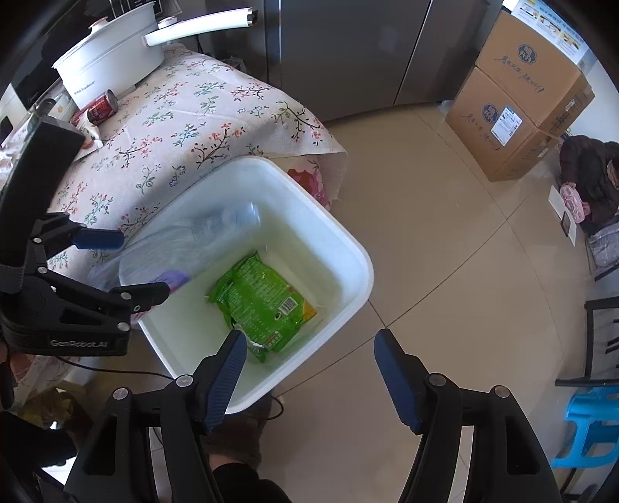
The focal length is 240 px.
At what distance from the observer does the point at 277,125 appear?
226 millimetres

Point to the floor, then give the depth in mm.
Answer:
(444, 271), 513 mm

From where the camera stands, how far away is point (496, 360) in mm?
458

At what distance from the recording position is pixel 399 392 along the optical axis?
3.04 inches

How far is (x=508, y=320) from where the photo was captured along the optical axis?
0.489 metres

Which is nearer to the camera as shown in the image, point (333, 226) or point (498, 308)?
point (333, 226)

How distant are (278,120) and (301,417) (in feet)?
1.614

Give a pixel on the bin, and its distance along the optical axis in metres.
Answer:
(350, 247), 0.232 metres

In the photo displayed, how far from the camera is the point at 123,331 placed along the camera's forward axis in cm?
10.6

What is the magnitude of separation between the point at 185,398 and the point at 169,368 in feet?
0.517

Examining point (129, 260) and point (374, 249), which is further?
point (374, 249)

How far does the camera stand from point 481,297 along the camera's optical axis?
19.73 inches

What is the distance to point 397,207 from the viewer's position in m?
0.549

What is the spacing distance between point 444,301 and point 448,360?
0.140 m

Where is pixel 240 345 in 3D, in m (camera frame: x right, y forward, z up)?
(-0.032, 0.103, -0.034)

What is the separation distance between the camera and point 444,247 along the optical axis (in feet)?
1.738

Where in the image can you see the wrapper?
[263, 305]

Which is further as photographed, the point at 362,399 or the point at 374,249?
the point at 374,249

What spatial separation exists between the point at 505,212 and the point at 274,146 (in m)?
0.785

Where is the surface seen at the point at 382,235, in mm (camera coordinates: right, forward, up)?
(165, 526, 85)
